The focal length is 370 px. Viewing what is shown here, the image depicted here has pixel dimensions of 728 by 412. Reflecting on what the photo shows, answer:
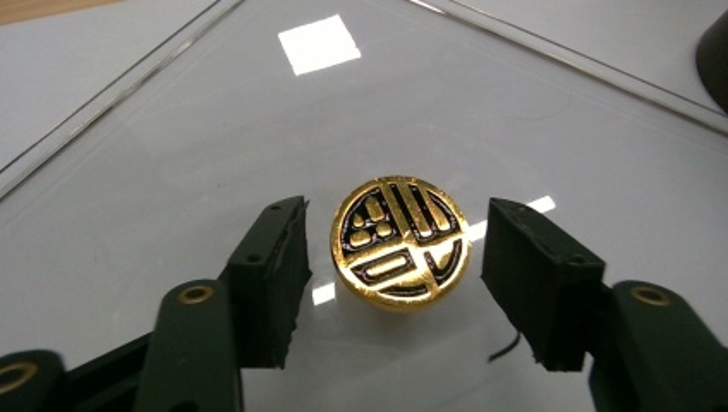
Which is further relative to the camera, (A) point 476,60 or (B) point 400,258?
(A) point 476,60

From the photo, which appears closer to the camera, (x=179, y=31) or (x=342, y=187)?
(x=342, y=187)

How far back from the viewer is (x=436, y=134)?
0.474 feet

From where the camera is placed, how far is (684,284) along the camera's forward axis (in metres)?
0.122

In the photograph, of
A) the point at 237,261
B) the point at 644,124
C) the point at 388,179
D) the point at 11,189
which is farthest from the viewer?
the point at 644,124

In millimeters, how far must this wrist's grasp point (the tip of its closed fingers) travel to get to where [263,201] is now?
48

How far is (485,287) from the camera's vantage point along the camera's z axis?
0.119 metres

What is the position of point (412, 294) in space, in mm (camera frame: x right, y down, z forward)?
(11, 19, 82)

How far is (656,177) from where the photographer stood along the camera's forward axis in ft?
0.459

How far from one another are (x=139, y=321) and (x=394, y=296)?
0.081 m

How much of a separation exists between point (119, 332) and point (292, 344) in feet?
0.168

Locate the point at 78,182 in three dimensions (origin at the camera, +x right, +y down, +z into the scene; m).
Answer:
(-0.101, -0.008, 0.130)

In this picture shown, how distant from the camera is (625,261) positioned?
125mm

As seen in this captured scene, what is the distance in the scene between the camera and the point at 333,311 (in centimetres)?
11.4

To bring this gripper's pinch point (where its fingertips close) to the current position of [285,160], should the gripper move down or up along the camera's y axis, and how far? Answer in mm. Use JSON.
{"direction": "up", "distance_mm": 24}

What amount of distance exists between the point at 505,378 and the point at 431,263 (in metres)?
0.051

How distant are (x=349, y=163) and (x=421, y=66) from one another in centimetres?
5.9

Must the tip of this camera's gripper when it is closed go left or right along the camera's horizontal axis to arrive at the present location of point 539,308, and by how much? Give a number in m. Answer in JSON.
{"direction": "right", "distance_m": 0.025}

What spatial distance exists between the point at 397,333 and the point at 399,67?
109mm

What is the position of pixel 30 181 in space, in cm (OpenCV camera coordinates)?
(-11.7, -0.9, 12.9)

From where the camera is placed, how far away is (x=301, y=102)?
0.149 meters

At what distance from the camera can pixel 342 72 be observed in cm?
15.7

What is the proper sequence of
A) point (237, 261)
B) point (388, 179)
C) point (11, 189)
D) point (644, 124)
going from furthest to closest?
1. point (644, 124)
2. point (11, 189)
3. point (388, 179)
4. point (237, 261)

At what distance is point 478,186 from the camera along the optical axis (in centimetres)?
13.5

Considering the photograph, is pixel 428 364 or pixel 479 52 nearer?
pixel 428 364

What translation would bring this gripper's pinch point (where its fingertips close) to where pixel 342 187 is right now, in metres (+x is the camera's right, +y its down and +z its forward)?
(-0.017, -0.014, 0.019)

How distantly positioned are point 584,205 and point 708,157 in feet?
0.196
